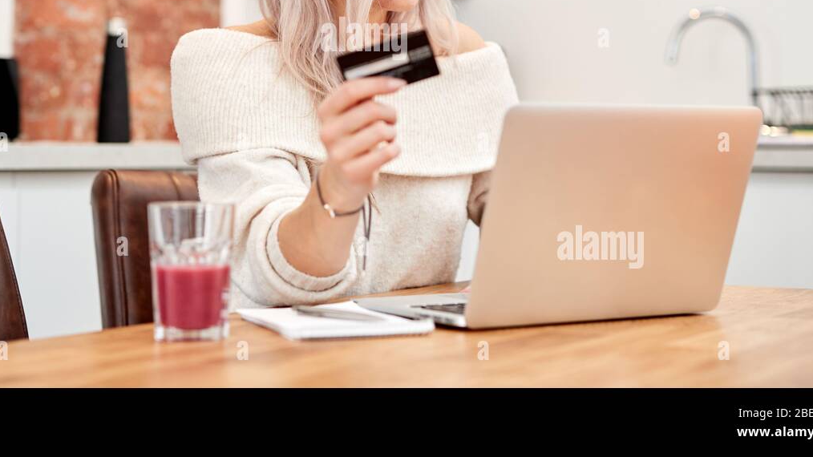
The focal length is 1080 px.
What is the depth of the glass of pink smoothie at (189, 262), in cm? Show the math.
Endpoints: (189, 202), (189, 340)
Real size ≈ 11.1 cm
Size in pixels = 340 - 202 = 138 px
Distance from the camera = focal length · real size / size in pixels = 1080 · 11.1 / 138 = 86.9 cm
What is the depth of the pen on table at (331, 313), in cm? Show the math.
Endpoints: (292, 307), (381, 317)
Real size ≈ 8.1 cm
Size in pixels = √((381 - 292)² + (317 - 307)²) = 90 px
Distance from the camera = focal length · real size / size in pixels = 1080 · 8.1 / 90 = 97.2 cm
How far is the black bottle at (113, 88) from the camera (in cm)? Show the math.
Endpoints: (113, 17), (113, 143)
Real size ≈ 32.3 cm
Size in pixels = 143 - 17 = 126 px
Distance from the camera = focal length · real size / size in pixels = 1080 · 32.3 / 126 = 276.9 cm
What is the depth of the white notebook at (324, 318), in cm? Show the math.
Endpoints: (263, 327), (430, 319)
Real size ≈ 14.1 cm
Size in pixels = √((430 - 263)² + (327 - 319)²) = 167 px
Distance from the camera = focal length · real size / size in pixels = 1080 · 14.1 / 167 = 91.2 cm
